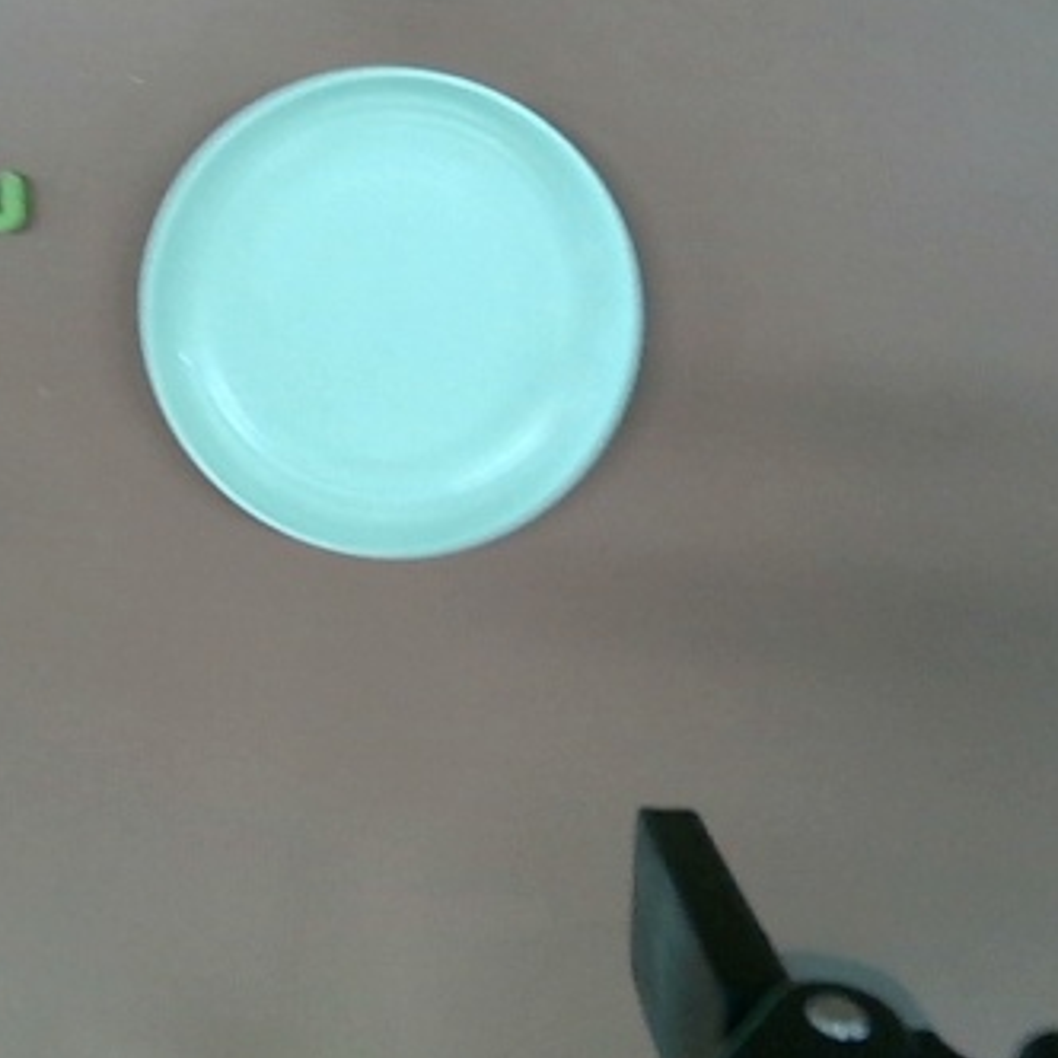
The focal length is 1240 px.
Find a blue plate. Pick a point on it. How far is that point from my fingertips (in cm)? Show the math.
Where the fingertips would meet: pixel (283, 836), depth: about 16.4 cm
Blue plate: pixel (390, 294), depth: about 51.1 cm
Ahead = object depth - fingertip depth = 51.1 - 16.4 = 34.7 cm
Right of the fingertips: about 2.1 cm
Down from the fingertips: about -9.8 cm
Straight-line distance = sqrt(ahead^2 + right^2 + down^2) = sqrt(34.7^2 + 2.1^2 + (-9.8)^2) = 36.1 cm
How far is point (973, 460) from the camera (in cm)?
51.5
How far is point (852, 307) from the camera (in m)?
0.504
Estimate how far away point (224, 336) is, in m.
0.518
